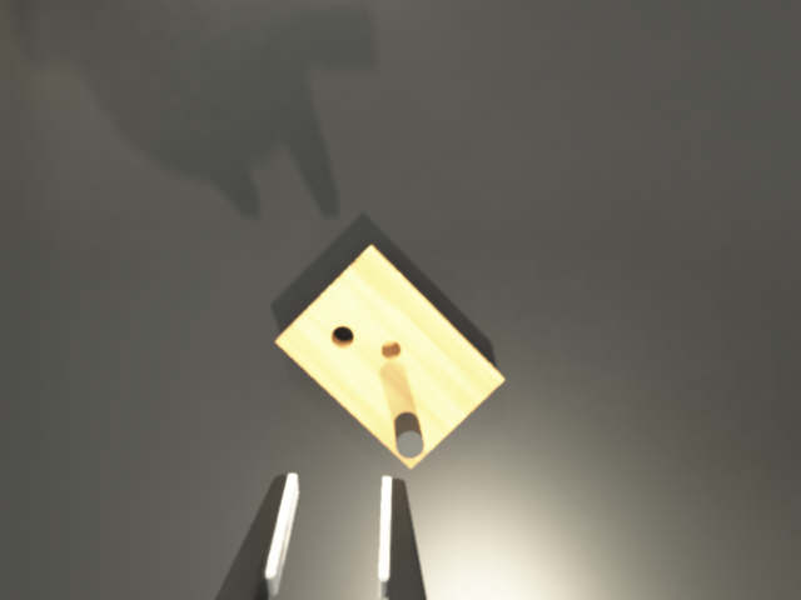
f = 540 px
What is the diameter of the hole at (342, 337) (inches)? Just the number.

0.3

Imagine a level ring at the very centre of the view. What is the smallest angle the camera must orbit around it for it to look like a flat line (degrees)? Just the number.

81

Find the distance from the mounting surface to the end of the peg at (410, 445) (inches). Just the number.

0.6

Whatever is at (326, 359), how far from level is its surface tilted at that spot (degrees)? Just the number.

0

